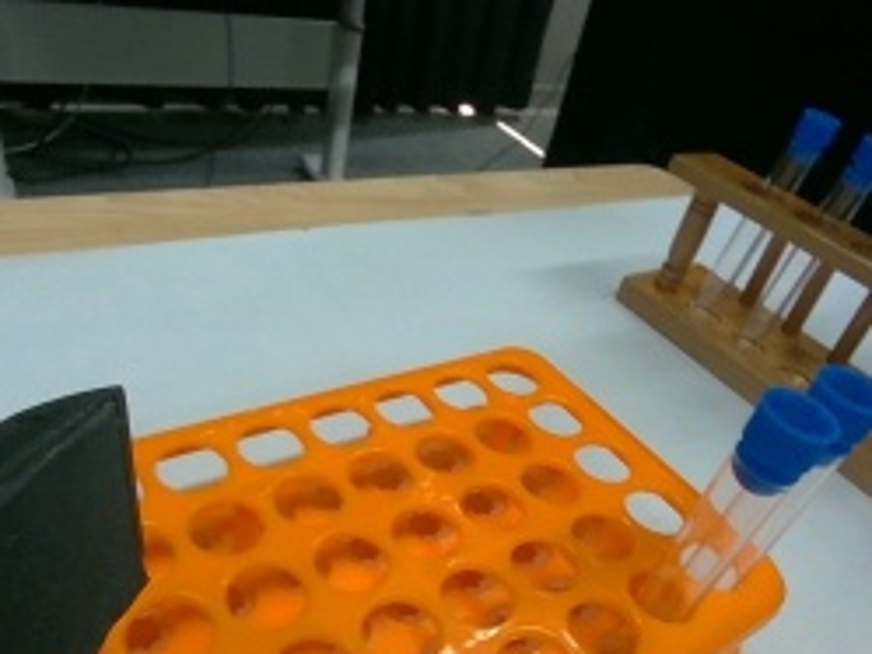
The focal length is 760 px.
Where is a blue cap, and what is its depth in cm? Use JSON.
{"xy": [789, 431], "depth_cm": 15.0}
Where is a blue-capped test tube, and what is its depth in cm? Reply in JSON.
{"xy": [817, 131], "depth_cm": 33.3}
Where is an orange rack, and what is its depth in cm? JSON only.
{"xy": [383, 645], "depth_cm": 17.4}
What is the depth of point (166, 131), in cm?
198.6
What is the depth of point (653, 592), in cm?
19.3
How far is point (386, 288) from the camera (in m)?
0.387
